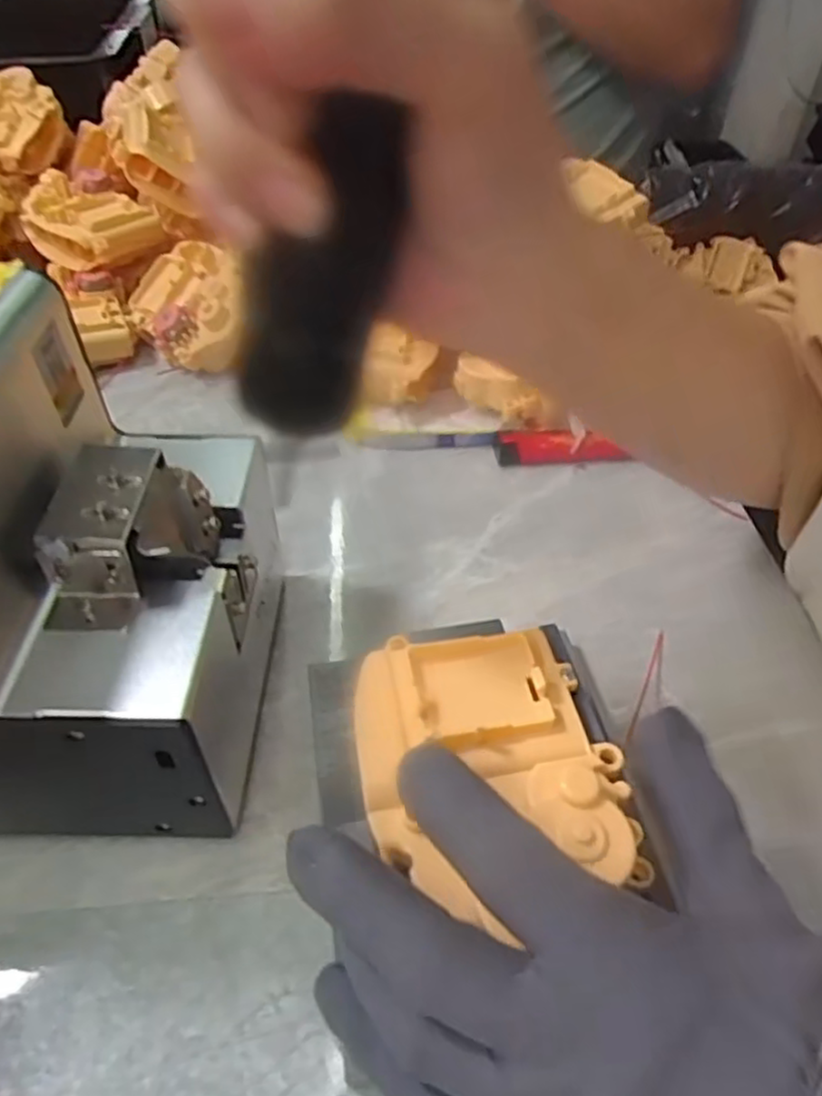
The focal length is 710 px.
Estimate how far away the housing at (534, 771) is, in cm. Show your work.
Edge pixels: (515, 632), (515, 947)
Physical size ~ 9.3 cm
Apparent size = 947 - 632 = 315 px
Depth = focal length * physical size / apparent size = 710 * 9.3 / 315 = 21.0 cm
